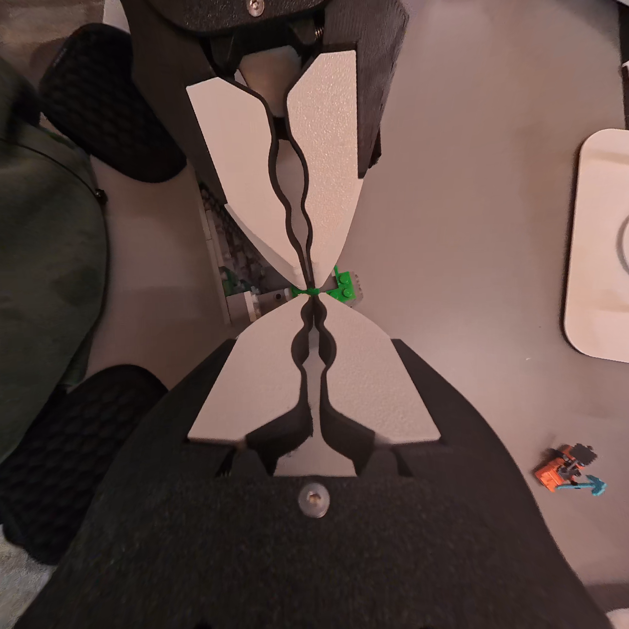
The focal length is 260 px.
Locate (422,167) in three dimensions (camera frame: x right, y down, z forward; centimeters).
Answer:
(11.1, -15.2, 27.2)

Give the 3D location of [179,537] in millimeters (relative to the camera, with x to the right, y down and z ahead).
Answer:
(-23, 38, 45)

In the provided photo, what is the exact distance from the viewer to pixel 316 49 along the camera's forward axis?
96mm

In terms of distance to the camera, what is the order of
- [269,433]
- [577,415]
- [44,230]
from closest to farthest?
[269,433] < [44,230] < [577,415]

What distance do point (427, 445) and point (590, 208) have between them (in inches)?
13.34

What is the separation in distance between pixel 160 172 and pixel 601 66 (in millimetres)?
468

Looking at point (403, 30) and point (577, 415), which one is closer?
point (403, 30)

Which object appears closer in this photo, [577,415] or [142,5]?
[142,5]

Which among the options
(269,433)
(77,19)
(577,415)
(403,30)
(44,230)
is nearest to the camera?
(269,433)

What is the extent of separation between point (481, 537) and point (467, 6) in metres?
0.460

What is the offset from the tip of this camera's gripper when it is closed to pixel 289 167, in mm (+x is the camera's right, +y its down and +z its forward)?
(-27, -146, 133)

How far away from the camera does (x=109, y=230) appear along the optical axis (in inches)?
11.00

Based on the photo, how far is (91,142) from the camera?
0.882 ft

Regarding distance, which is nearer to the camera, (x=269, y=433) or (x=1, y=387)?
(x=269, y=433)

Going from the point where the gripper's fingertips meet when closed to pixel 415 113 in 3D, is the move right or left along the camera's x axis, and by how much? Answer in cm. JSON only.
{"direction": "right", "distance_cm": 10.6}

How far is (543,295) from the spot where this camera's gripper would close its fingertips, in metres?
0.250

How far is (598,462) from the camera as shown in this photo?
0.243 m

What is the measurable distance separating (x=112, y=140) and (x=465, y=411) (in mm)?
373

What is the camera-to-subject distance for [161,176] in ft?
0.904

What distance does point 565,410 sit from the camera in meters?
0.248

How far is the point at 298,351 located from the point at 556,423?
29.0 centimetres

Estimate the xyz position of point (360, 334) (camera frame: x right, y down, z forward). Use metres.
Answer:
(0.017, 0.008, 0.098)

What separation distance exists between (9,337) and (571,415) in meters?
0.466

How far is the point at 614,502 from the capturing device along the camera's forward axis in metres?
0.240

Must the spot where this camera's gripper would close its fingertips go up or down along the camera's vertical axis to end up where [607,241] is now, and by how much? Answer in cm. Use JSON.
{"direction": "up", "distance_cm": 6.2}

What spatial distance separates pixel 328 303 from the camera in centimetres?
11.7

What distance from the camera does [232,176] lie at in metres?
0.109
